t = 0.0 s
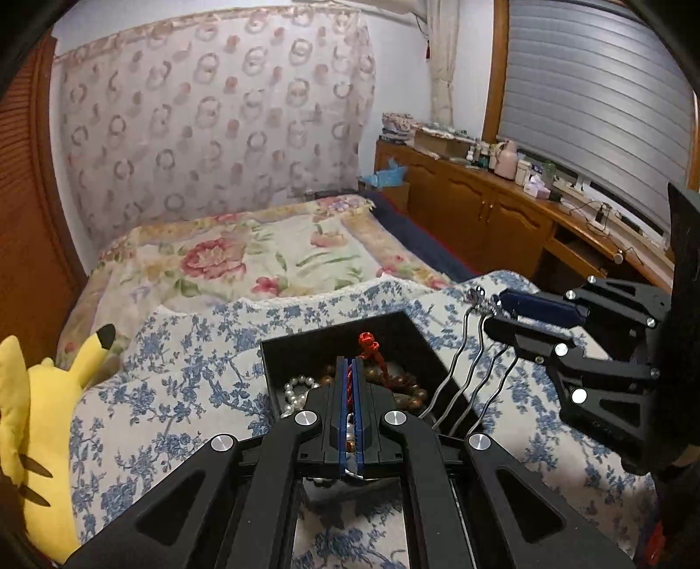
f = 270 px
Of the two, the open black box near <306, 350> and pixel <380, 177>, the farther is pixel <380, 177>.
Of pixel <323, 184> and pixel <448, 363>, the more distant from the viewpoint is pixel <323, 184>.
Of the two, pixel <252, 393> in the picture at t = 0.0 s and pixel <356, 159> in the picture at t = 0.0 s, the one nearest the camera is pixel <252, 393> in the picture at t = 0.0 s.
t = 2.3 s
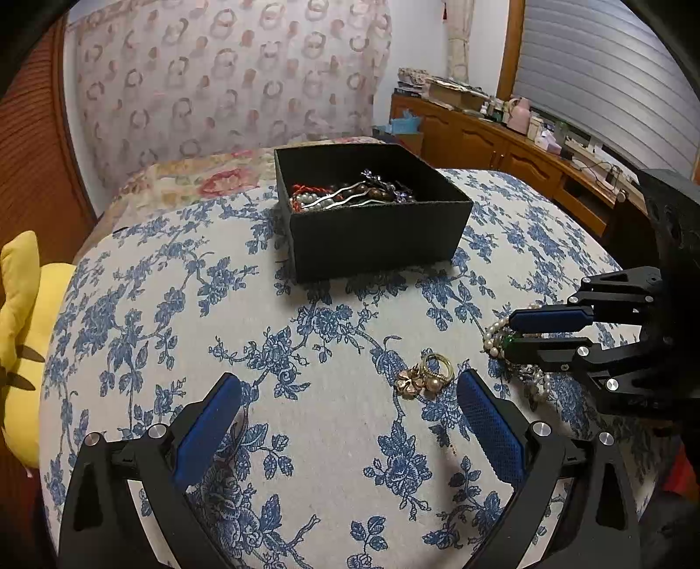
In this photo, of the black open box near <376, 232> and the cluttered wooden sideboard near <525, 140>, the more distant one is the cluttered wooden sideboard.
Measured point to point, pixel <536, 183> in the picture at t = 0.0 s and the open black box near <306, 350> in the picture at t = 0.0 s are 5ft apart.
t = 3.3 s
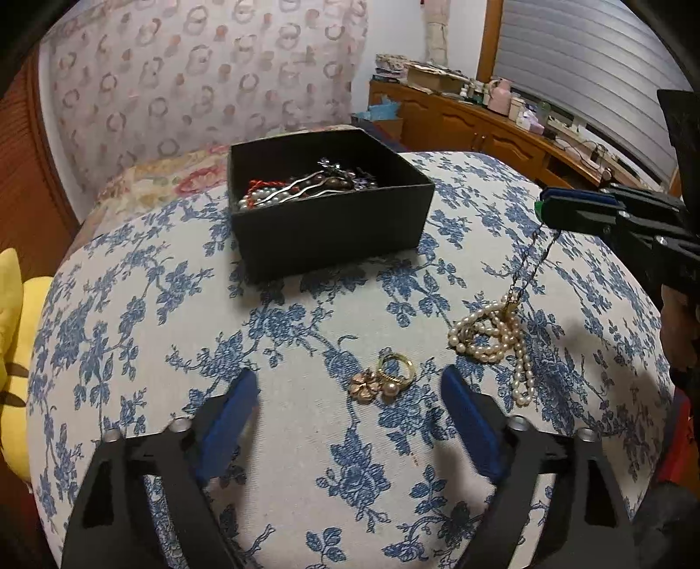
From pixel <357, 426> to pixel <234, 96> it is 7ft.
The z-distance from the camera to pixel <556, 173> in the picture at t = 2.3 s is 3ft.
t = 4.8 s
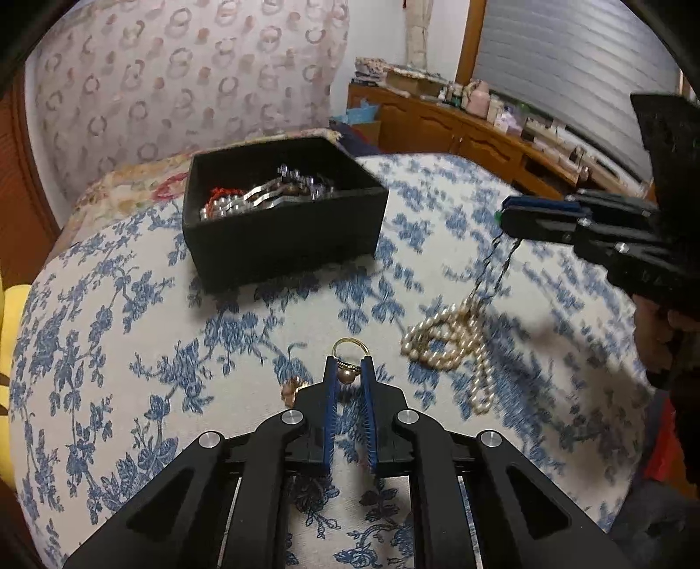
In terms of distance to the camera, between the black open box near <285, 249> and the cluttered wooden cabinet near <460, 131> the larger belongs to the cluttered wooden cabinet.
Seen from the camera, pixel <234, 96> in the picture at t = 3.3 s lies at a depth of 4ft.
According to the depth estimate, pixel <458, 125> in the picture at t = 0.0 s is 5ft from the camera.
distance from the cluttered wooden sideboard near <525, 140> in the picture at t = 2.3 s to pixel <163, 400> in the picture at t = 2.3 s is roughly 6ft
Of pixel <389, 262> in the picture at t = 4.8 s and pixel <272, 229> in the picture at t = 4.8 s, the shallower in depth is pixel <272, 229> in the picture at t = 4.8 s.
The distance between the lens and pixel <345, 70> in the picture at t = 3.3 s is 5ft.
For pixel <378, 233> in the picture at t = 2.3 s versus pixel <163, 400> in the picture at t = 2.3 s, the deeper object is pixel <378, 233> in the picture at t = 2.3 s.
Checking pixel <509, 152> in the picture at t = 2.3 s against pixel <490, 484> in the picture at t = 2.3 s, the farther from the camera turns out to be pixel <509, 152> in the picture at t = 2.3 s.
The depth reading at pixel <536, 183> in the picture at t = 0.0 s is 3ft.
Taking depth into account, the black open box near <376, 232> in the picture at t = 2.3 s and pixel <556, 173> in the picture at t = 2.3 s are 4ft apart.
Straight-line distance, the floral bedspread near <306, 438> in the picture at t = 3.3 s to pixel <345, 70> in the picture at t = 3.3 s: 7ft.
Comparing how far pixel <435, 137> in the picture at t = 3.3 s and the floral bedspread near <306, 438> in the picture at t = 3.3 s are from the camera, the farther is pixel <435, 137> in the picture at t = 3.3 s.
